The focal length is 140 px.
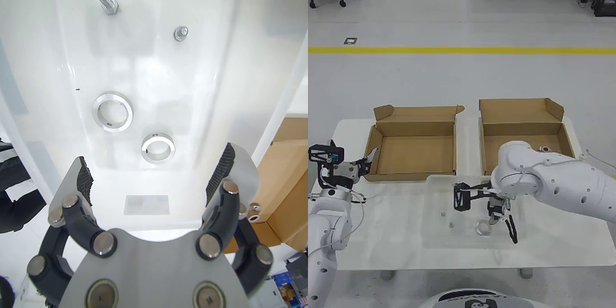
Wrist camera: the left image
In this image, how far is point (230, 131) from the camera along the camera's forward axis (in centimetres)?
20.7

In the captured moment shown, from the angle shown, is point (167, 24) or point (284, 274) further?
point (284, 274)

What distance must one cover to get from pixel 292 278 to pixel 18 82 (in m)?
6.15

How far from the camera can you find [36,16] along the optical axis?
0.397 ft

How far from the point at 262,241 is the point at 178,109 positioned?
1.368 feet

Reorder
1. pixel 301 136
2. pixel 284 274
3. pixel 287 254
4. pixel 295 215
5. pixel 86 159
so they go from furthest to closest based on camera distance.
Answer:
pixel 284 274 → pixel 287 254 → pixel 295 215 → pixel 86 159 → pixel 301 136

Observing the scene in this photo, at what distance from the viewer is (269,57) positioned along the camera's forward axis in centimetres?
14.9

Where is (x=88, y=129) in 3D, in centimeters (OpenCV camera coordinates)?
(-9.4, -3.4, 19.7)

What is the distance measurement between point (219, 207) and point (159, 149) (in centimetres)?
15.6

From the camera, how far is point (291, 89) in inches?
3.19

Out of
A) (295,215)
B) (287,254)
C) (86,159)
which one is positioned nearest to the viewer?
(86,159)

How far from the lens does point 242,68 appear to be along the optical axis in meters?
0.16

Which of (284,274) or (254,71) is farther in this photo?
(284,274)

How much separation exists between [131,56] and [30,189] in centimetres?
156.7

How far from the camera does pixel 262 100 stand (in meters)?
0.18

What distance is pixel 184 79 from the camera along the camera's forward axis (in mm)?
162

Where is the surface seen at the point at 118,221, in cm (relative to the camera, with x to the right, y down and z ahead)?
(-9.0, 16.5, 34.5)

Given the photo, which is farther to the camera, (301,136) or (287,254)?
(287,254)

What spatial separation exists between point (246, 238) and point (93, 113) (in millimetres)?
188

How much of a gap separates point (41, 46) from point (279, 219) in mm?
568

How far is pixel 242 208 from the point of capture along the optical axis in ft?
0.26

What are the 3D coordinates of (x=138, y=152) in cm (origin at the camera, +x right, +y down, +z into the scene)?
(-2.7, -0.3, 22.4)

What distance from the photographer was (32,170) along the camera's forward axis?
117mm
